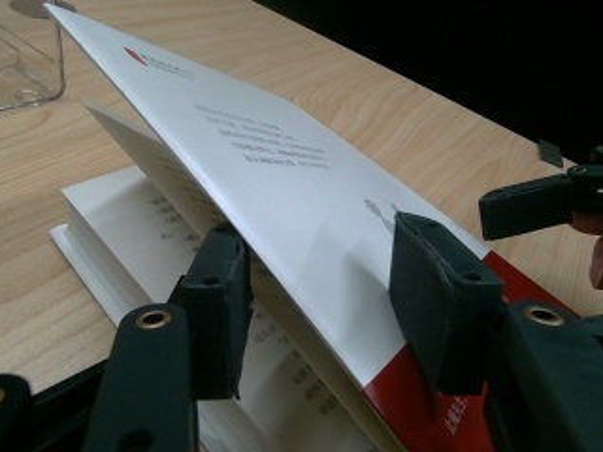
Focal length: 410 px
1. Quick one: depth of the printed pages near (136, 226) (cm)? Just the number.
16.7
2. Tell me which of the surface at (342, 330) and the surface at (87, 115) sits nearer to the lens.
surface at (342, 330)
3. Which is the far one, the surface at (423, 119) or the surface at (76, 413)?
surface at (423, 119)
